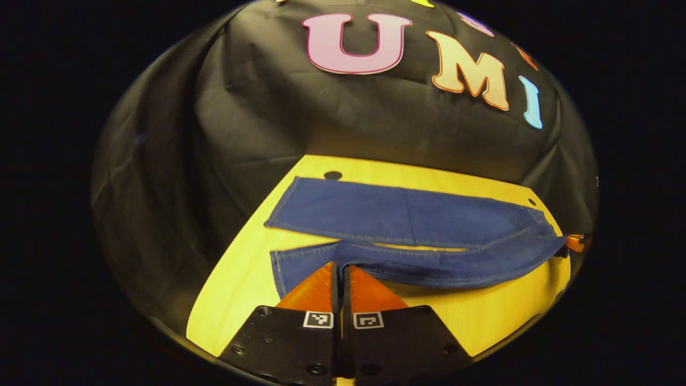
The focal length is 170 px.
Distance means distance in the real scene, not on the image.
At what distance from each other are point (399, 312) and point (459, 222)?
357 mm

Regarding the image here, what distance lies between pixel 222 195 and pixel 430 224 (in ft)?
2.55

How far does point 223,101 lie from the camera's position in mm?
407

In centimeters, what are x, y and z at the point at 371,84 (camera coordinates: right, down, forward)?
(7.8, -35.4, 37.6)

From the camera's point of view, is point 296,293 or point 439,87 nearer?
point 296,293

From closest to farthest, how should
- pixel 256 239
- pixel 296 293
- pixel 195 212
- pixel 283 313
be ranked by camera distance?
pixel 283 313 < pixel 296 293 < pixel 256 239 < pixel 195 212

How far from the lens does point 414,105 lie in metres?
0.40

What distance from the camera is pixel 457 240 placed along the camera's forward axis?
28.7cm

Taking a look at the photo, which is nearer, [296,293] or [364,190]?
[296,293]

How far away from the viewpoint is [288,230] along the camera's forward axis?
1.052ft

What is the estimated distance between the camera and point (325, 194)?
42.0 centimetres

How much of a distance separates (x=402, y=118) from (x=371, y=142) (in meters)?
0.14

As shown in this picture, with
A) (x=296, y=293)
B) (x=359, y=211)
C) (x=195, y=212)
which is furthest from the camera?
(x=195, y=212)

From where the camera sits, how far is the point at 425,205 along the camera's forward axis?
38.4cm

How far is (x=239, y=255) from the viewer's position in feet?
0.85

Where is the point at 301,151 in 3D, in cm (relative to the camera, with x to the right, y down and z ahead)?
(-14.7, -18.2, 57.2)

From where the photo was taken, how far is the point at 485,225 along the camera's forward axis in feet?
1.01

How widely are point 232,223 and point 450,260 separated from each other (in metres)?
0.83

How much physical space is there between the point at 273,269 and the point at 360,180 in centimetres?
34.6

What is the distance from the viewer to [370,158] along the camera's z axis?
1.846 ft

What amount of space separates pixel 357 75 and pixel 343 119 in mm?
166

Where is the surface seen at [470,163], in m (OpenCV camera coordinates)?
(0.461, -0.138, 0.486)

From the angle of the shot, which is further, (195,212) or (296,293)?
(195,212)
